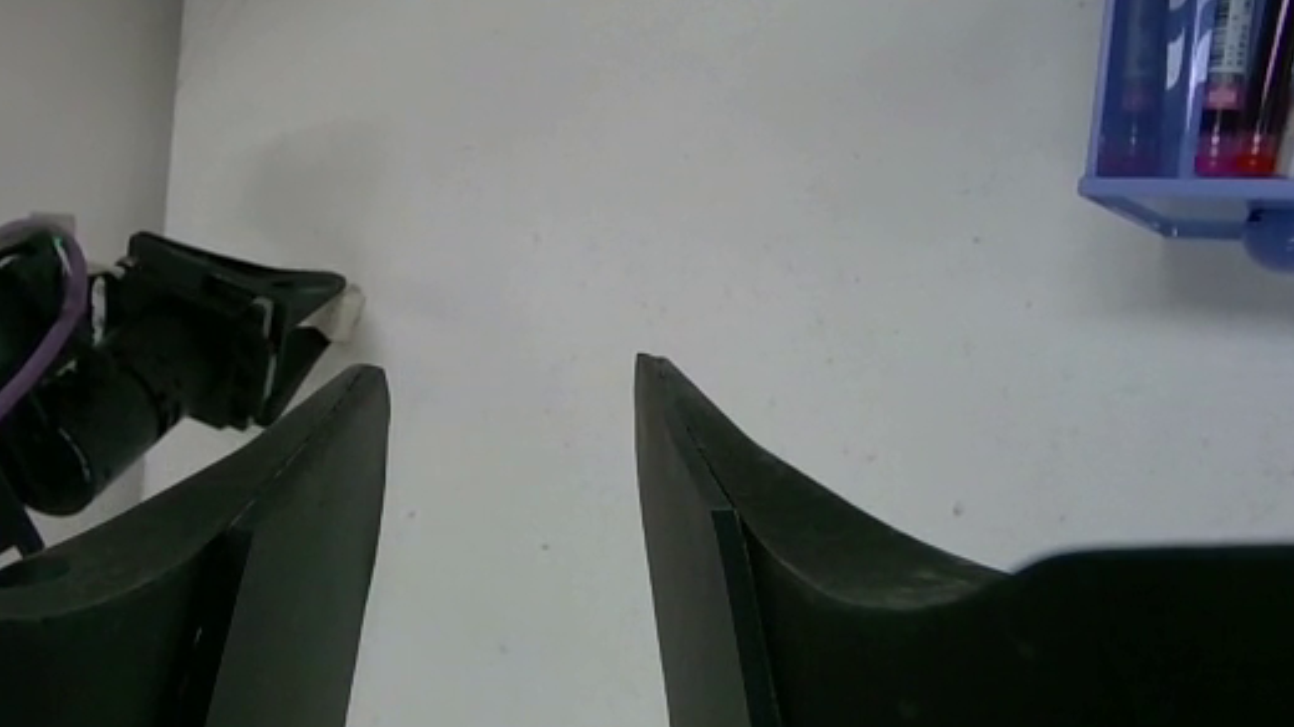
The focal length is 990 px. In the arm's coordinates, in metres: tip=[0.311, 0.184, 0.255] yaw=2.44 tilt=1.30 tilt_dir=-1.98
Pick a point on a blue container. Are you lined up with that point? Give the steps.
Blue container: pixel (1213, 182)
Where the gripper would land if lowered vertically: (1075, 464)
Offset right in the picture ≈ 0.065 m
Offset up in the picture ≈ 0.053 m
Picture right, in the arm's axes = (cos(yaw), sin(yaw)) = (cos(2.44), sin(2.44)) = (-0.764, 0.645)
Picture up, in the arm's axes = (-sin(yaw), cos(yaw)) = (-0.645, -0.764)
Move = offset right * picture right + offset up * picture up = 0.065 * (-0.764, 0.645) + 0.053 * (-0.645, -0.764) = (-0.084, 0.001) m
Goal = tip + move = (0.311, 0.184) + (-0.084, 0.001) = (0.227, 0.185) m
Distance to move = sqrt((-0.084)^2 + 0.001^2) = 0.084 m
Lined up (within 0.02 m)? 0.084 >= 0.02, so no
